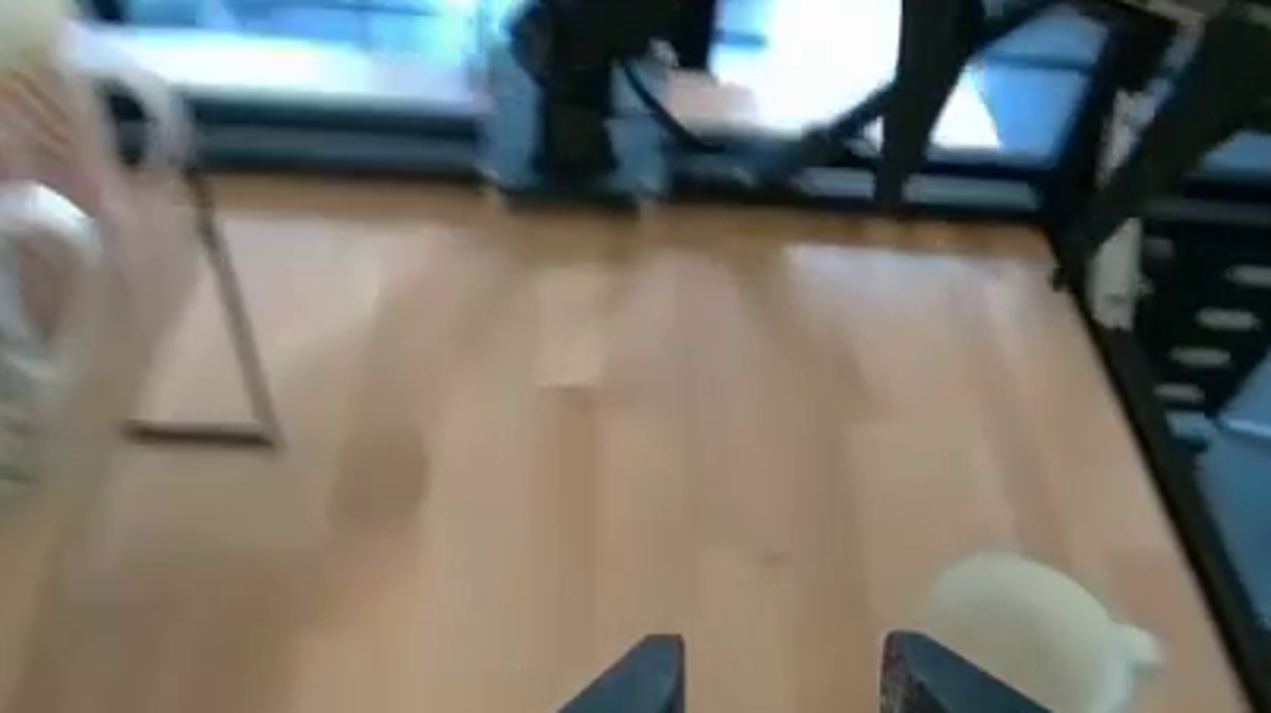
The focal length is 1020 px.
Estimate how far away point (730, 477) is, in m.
0.583
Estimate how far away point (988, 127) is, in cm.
83.9
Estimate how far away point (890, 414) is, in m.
0.631
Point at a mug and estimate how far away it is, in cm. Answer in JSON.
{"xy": [1007, 610], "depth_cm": 43.4}
